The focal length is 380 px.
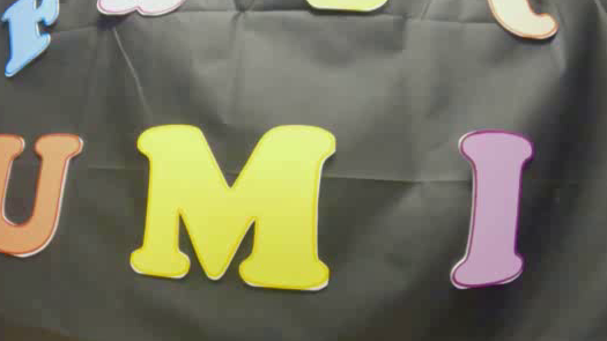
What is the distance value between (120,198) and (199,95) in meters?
0.27

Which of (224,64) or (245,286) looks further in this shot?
(224,64)

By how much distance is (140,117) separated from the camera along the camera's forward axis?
2.215ft

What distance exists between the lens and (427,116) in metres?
0.68

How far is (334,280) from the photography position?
584 mm

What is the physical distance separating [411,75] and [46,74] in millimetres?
831

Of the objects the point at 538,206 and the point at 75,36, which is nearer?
the point at 538,206

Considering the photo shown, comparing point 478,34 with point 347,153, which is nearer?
point 347,153

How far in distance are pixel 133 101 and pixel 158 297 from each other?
44.3 centimetres

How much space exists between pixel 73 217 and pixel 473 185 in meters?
0.75

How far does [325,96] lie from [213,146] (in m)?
0.24

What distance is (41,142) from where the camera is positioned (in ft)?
2.14

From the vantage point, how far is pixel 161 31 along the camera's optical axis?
28.71 inches

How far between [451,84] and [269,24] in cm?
40.8

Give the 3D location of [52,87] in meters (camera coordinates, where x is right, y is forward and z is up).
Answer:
(-0.574, 0.700, 0.237)

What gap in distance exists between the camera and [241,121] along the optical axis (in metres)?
0.67

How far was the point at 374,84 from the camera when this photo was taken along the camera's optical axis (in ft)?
2.31

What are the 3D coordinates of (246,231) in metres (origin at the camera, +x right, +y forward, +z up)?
(-0.095, 0.611, -0.117)

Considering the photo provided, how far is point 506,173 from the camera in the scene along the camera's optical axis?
61.5cm

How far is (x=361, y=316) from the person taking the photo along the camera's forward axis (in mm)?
569

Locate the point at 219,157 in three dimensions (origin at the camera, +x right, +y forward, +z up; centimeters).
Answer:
(-15.2, 65.6, 2.7)
